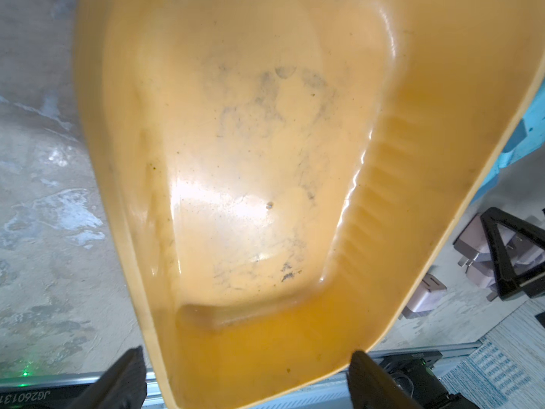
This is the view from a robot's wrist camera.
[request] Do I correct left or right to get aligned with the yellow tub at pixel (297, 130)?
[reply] right
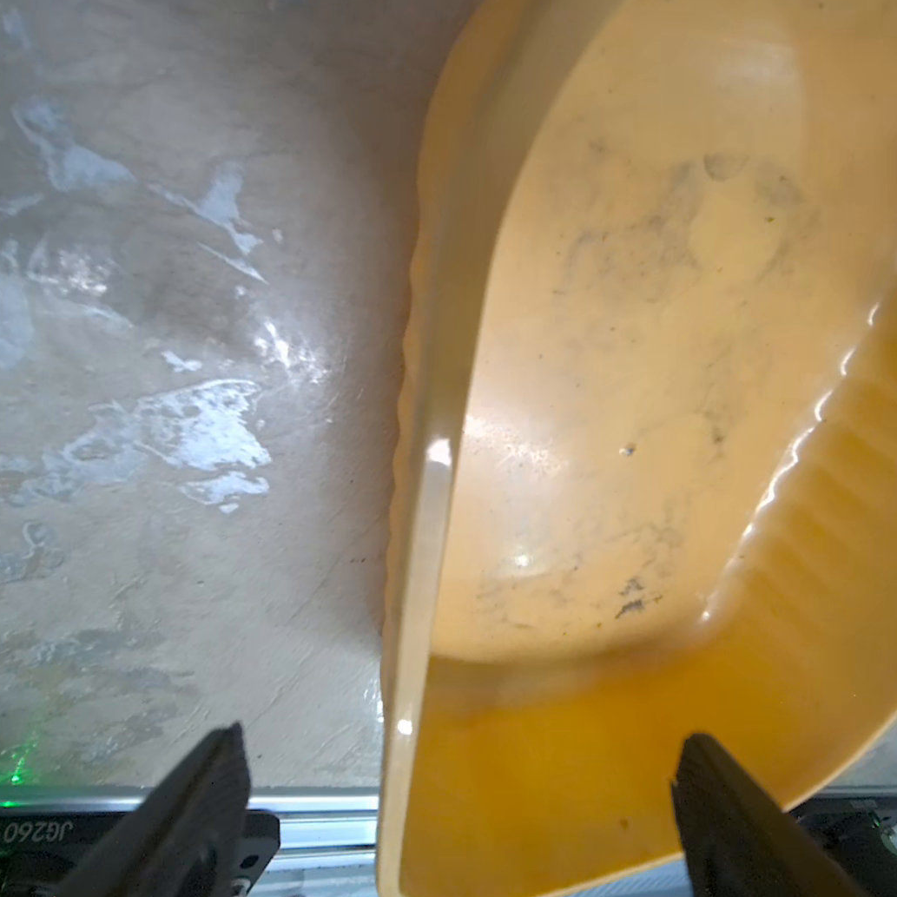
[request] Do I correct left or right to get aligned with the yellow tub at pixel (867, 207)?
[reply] right
